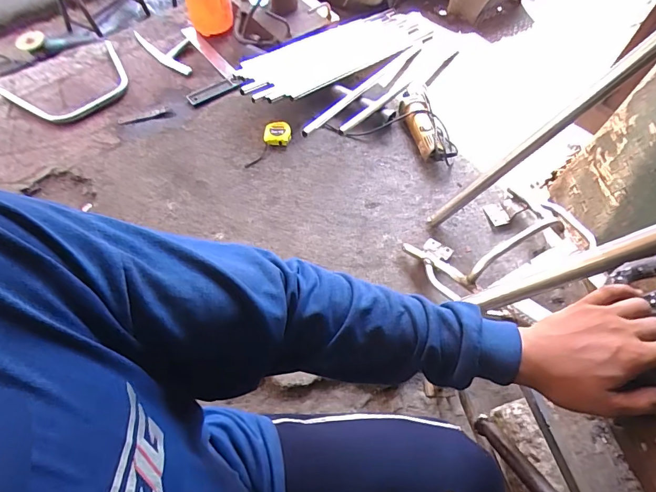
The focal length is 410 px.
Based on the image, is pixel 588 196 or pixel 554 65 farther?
pixel 554 65

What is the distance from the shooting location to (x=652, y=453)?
0.34m

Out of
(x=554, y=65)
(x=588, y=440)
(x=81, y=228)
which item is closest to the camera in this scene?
(x=81, y=228)

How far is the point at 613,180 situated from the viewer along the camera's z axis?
2.797 ft

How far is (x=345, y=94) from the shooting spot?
3.493 feet

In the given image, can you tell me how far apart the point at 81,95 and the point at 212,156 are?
0.39m

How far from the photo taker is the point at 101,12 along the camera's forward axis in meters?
1.39

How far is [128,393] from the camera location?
22.9cm

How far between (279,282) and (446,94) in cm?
110.2

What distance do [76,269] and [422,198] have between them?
91.4 cm

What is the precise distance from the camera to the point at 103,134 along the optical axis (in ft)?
3.42

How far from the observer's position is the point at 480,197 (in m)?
1.04

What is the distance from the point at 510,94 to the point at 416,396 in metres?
1.07

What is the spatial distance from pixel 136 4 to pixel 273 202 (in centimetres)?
94.2

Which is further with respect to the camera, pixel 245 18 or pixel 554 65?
pixel 554 65

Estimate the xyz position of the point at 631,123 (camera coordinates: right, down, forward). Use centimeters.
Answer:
(60.1, -24.3, 80.5)

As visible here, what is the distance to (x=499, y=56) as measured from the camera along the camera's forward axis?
1.27 m

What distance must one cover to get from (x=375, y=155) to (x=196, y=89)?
1.756 ft

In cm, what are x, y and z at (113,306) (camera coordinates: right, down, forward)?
(-11.9, 3.4, 22.7)

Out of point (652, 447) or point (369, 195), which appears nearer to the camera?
point (652, 447)

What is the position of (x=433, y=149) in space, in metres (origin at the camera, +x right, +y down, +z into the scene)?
(0.269, -0.246, 1.038)

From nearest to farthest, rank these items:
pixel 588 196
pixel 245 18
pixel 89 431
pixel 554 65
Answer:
pixel 89 431
pixel 588 196
pixel 245 18
pixel 554 65

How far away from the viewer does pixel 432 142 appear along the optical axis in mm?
1072
